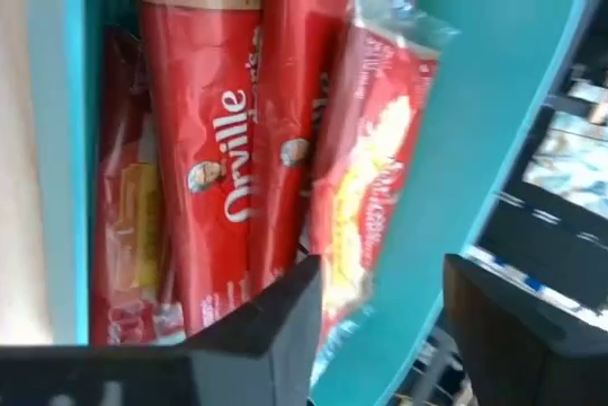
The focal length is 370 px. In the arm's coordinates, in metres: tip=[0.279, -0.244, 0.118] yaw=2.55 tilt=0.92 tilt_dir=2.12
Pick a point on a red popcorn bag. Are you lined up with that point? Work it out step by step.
Red popcorn bag: at (200, 34)
Spot straight below the gripper: (267, 192)
Offset right in the image ≈ -0.006 m
Offset up in the image ≈ 0.056 m
Image right, in the arm's axes = (cos(yaw), sin(yaw)) = (cos(2.55), sin(2.55)) = (-0.830, 0.558)
Image up, in the arm's axes = (-sin(yaw), cos(yaw)) = (-0.558, -0.830)
Move = offset right · image right + offset up · image up = -0.006 · (-0.830, 0.558) + 0.056 · (-0.558, -0.830) = (-0.026, -0.050) m
New position = tip + move = (0.279, -0.244) + (-0.026, -0.050) = (0.253, -0.294) m
Length of the move = √((-0.026)² + (-0.050)²) = 0.056 m
Lined up (within 0.02 m)? 0.056 ≥ 0.02, so no
